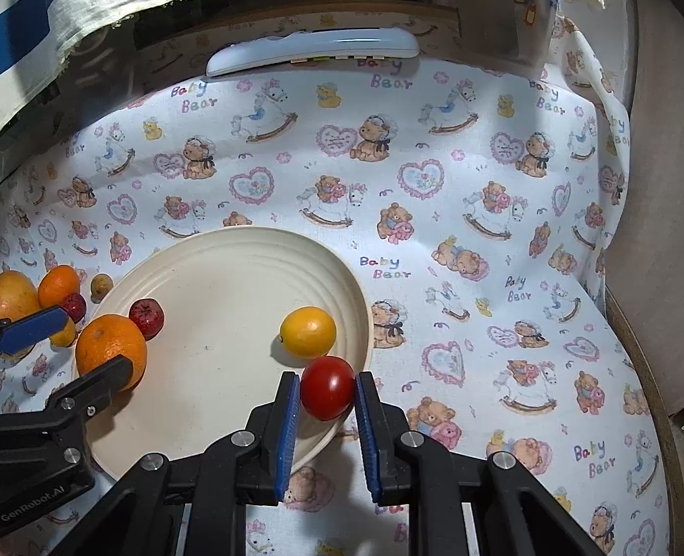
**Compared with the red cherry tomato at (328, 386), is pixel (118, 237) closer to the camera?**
No.

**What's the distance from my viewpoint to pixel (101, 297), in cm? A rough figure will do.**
21 cm.

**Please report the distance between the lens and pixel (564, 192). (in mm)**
202 mm.

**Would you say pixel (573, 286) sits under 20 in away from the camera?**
Yes.

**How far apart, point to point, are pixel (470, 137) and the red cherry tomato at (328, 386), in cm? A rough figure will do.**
20 cm.

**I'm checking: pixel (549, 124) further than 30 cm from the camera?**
No.

